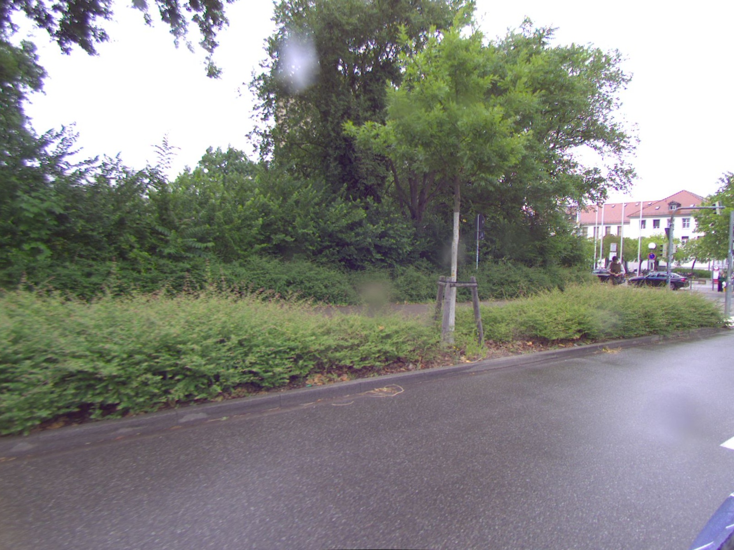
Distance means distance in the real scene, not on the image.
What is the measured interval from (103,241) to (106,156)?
241 centimetres

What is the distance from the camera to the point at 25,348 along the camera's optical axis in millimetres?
3856

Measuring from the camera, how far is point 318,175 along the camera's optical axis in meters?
16.4

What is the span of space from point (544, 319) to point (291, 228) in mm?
8042

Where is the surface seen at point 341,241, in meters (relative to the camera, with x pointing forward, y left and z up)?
(14.01, 0.79, 0.99)

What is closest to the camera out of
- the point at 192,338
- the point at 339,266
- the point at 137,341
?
the point at 137,341

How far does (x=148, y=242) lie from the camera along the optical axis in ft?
34.3

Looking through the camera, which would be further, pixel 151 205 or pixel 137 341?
pixel 151 205

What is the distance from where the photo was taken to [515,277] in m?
17.1

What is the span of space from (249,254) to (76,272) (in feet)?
13.0

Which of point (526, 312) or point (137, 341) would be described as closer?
point (137, 341)

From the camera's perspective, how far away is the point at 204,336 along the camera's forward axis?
4816 mm

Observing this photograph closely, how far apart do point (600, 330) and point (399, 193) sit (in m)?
13.1

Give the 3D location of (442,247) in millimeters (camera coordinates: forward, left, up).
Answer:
(18460, -3086, 1065)

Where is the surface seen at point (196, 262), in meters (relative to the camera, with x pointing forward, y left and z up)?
(10.60, 3.93, 0.28)

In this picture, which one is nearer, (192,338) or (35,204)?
(192,338)

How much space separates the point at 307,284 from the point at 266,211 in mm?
2794

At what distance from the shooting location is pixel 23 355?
3782 millimetres

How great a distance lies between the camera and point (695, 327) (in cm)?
1117

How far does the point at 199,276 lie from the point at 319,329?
225 inches

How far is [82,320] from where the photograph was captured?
13.7ft

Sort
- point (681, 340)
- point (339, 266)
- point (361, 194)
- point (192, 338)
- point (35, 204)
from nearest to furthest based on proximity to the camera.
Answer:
point (192, 338)
point (35, 204)
point (681, 340)
point (339, 266)
point (361, 194)

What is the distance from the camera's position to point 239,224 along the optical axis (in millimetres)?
12578
